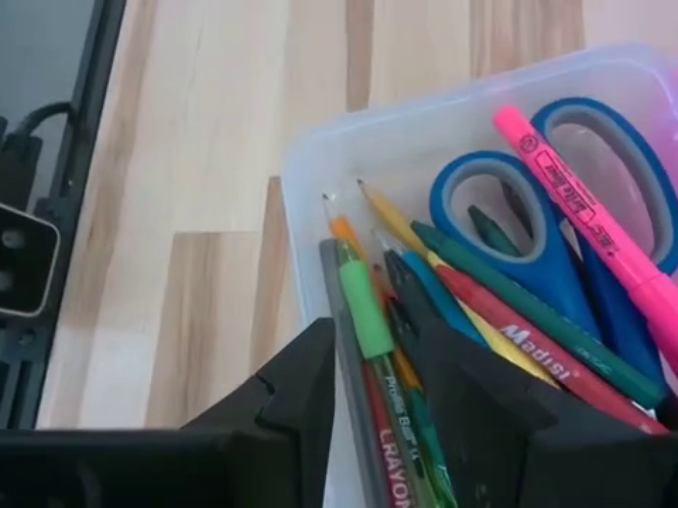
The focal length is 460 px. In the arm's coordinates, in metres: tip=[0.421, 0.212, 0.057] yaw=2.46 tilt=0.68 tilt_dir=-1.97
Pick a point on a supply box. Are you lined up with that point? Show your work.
Supply box: pixel (305, 212)
Spot straight below the gripper: (397, 352)
Error right in the picture ≈ -0.038 m
Error up in the picture ≈ 0.062 m
Picture right, in the arm's axes = (cos(yaw), sin(yaw)) = (cos(2.46), sin(2.46)) = (-0.777, 0.630)
Picture up, in the arm's axes = (-sin(yaw), cos(yaw)) = (-0.630, -0.777)
Move = error right · picture right + error up · picture up = -0.038 · (-0.777, 0.630) + 0.062 · (-0.630, -0.777) = (-0.010, -0.072) m
Goal = tip + move = (0.421, 0.212) + (-0.010, -0.072) = (0.411, 0.140) m
Distance to move = √((-0.010)² + (-0.072)²) = 0.073 m
Lined up (within 0.02 m)? 0.073 ≥ 0.02, so no
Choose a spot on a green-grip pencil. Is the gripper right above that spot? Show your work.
Green-grip pencil: pixel (359, 316)
Spot straight below the gripper: (397, 352)
Error right in the picture ≈ -0.012 m
Error up in the picture ≈ 0.012 m
Picture right, in the arm's axes = (cos(yaw), sin(yaw)) = (cos(2.46), sin(2.46)) = (-0.777, 0.630)
Picture up, in the arm's axes = (-sin(yaw), cos(yaw)) = (-0.630, -0.777)
Move = error right · picture right + error up · picture up = -0.012 · (-0.777, 0.630) + 0.012 · (-0.630, -0.777) = (0.002, -0.017) m
Goal = tip + move = (0.421, 0.212) + (0.002, -0.017) = (0.423, 0.195) m
Distance to move = √(0.002² + (-0.017)²) = 0.017 m
Lined up (within 0.02 m)? 0.017 < 0.02, so yes
